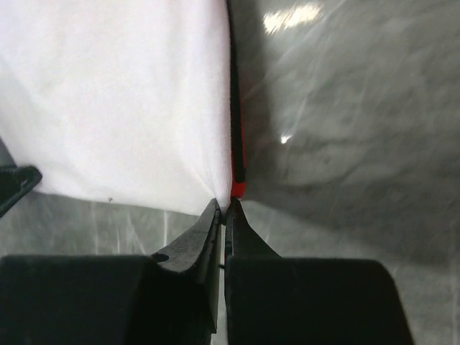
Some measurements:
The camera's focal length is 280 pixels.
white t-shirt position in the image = (123,100)
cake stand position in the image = Not in frame.
